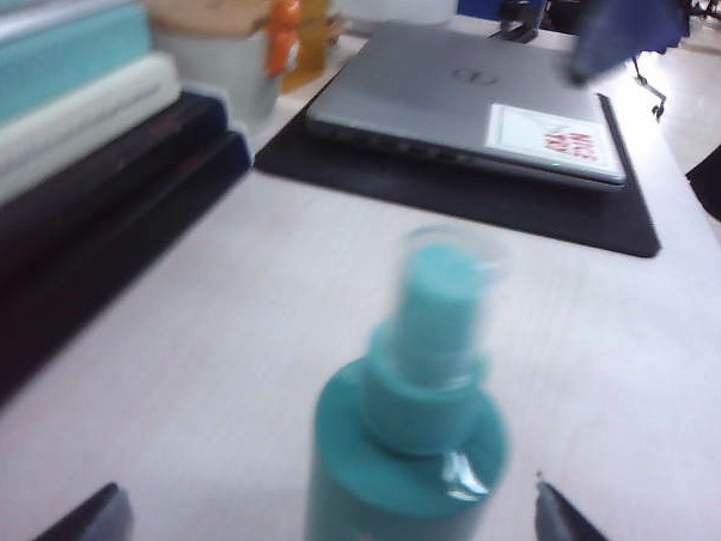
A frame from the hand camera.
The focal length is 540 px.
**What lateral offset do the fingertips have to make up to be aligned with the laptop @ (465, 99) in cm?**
right 8 centimetres

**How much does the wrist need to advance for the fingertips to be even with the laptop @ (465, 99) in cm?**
~40 centimetres

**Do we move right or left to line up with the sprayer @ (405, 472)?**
right

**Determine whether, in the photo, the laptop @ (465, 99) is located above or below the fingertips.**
above

